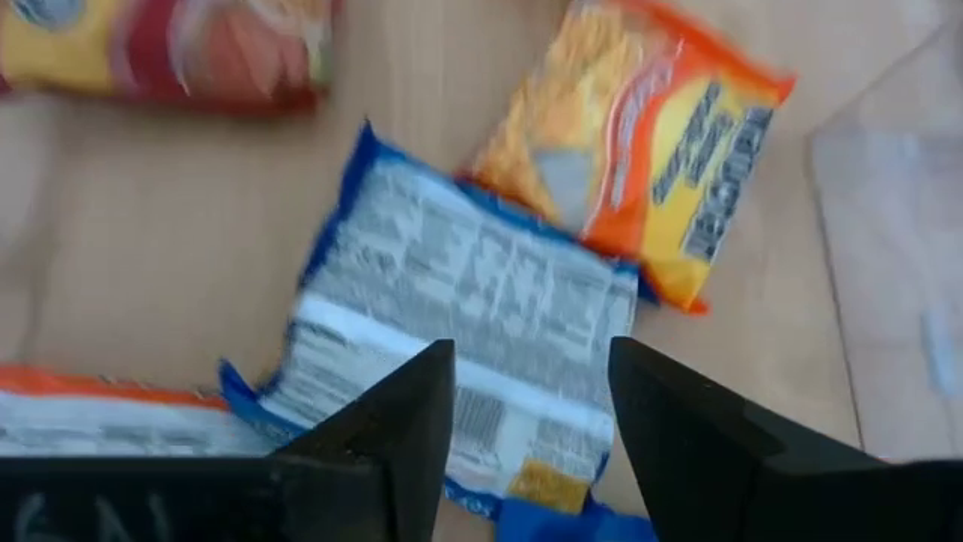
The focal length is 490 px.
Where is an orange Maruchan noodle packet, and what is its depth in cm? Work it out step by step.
Position in the image: (620, 151)
Edges: (533, 74), (739, 195)
Apparent size = sqrt((739 - 533)^2 + (195 - 74)^2) = 239 px
Real size: about 9.8 cm
Depth = focal length * real size / apparent size = 490 * 9.8 / 239 = 20.1 cm
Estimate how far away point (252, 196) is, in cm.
18.8
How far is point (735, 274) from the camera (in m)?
0.22
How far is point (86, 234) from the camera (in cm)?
17.3
